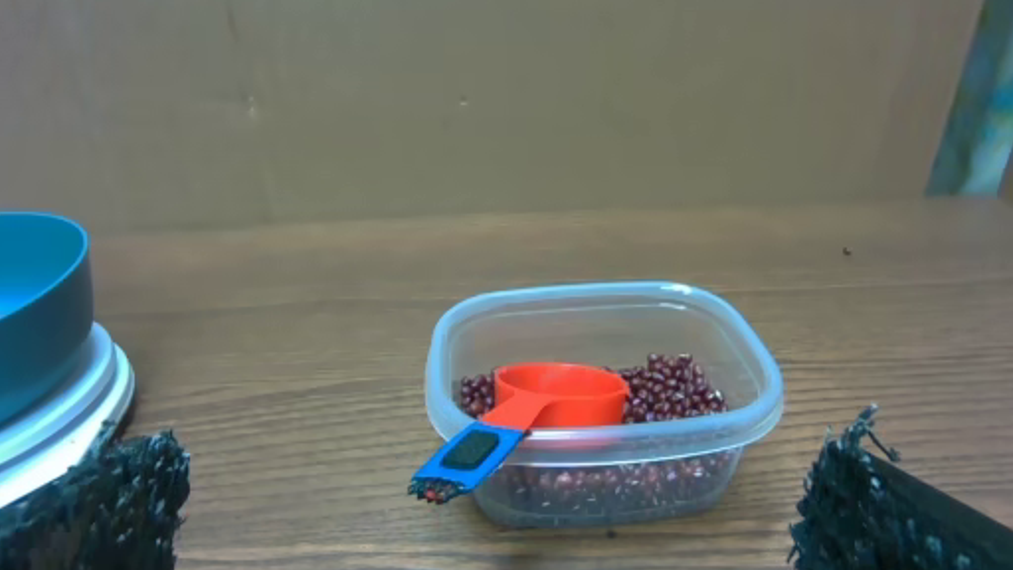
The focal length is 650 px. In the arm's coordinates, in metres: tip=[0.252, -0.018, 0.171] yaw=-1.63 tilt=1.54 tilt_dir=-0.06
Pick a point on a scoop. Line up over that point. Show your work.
Scoop: pixel (539, 408)
Where the gripper would land: below the image
Gap right in the image ~ 0.014 m
Gap up in the image ~ 0.141 m
Image right, in the arm's axes = (cos(yaw), sin(yaw)) = (cos(-1.63), sin(-1.63)) = (-0.059, -0.998)
Image up, in the arm's axes = (-sin(yaw), cos(yaw)) = (0.998, -0.059)
Move = gap right * image right + gap up * image up = 0.014 * (-0.059, -0.998) + 0.141 * (0.998, -0.059) = (0.140, -0.022) m
Goal = tip + move = (0.252, -0.018) + (0.140, -0.022) = (0.392, -0.040) m
Distance to move = sqrt(0.140**2 + (-0.022)**2) = 0.142 m
Lined up to begin with (within 0.02 m)? 0.142 >= 0.02, so no
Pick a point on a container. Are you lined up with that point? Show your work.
Container: pixel (610, 475)
Where the gripper would land: below the image
Gap right in the image ~ 0.045 m
Gap up in the image ~ 0.134 m
Image right, in the arm's axes = (cos(yaw), sin(yaw)) = (cos(-1.63), sin(-1.63)) = (-0.059, -0.998)
Image up, in the arm's axes = (-sin(yaw), cos(yaw)) = (0.998, -0.059)
Move = gap right * image right + gap up * image up = 0.045 * (-0.059, -0.998) + 0.134 * (0.998, -0.059) = (0.131, -0.053) m
Goal = tip + move = (0.252, -0.018) + (0.131, -0.053) = (0.383, -0.071) m
Distance to move = sqrt(0.131**2 + (-0.053)**2) = 0.141 m
Lined up (within 0.02 m)? 0.141 >= 0.02, so no
